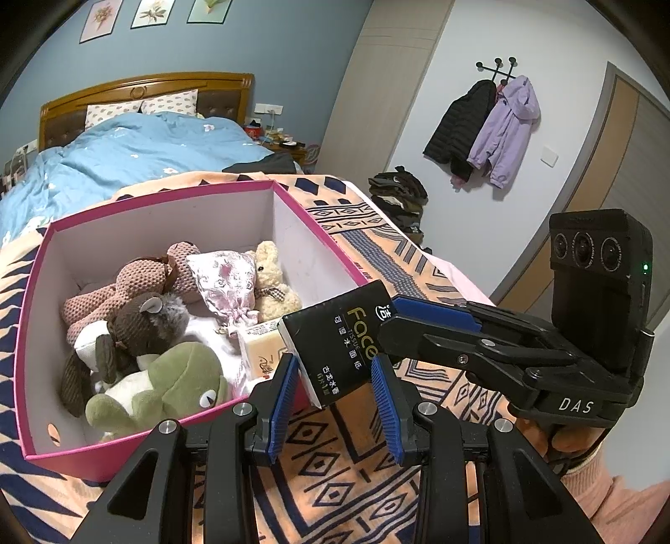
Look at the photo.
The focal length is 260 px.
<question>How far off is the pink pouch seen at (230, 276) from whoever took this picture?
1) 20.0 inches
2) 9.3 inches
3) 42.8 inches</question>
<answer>2) 9.3 inches</answer>
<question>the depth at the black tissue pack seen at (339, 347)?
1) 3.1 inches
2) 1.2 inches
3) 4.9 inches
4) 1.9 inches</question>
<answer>3) 4.9 inches</answer>
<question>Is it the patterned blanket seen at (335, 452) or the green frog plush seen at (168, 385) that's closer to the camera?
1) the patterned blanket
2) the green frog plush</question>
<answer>2) the green frog plush</answer>
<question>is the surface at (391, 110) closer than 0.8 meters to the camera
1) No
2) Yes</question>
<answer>1) No</answer>
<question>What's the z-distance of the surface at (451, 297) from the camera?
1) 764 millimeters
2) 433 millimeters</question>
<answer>2) 433 millimeters</answer>
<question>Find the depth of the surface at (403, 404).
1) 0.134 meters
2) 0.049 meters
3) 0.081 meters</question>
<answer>3) 0.081 meters</answer>
